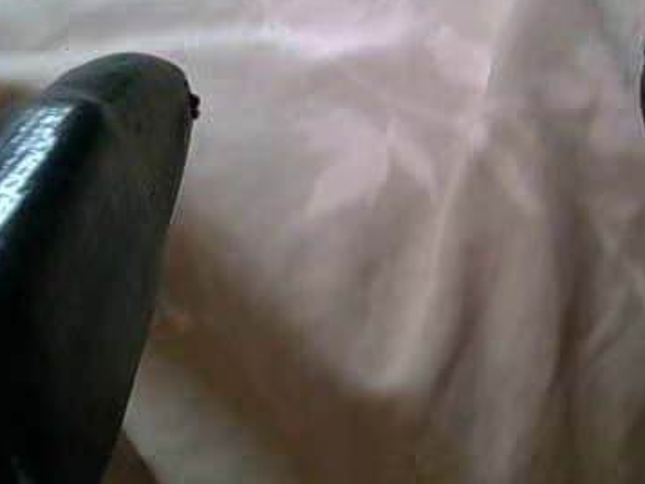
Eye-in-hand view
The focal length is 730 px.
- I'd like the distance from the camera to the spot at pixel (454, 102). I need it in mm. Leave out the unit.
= 242
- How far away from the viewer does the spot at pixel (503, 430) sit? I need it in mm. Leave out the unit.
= 186
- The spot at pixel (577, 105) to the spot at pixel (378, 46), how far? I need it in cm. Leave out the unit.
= 7.7
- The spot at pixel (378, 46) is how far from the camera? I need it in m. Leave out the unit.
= 0.264
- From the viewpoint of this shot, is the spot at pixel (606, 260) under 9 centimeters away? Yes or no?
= no
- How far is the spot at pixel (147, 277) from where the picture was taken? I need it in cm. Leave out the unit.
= 8.8
